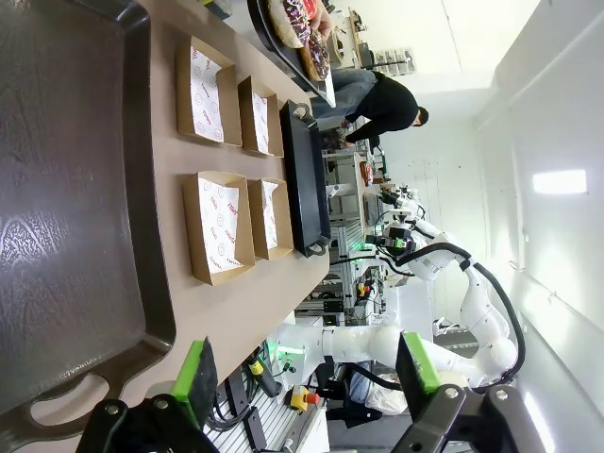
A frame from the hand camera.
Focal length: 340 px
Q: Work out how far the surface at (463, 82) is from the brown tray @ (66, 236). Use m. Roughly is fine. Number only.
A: 5.1
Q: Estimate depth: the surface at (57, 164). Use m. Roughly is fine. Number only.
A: 0.2
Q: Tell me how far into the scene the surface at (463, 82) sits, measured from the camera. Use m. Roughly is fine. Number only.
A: 4.2
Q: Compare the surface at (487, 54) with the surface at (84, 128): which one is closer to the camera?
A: surface at (84, 128)
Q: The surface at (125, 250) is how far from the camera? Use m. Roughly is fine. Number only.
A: 0.3
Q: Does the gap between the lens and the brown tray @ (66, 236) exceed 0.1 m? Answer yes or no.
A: yes
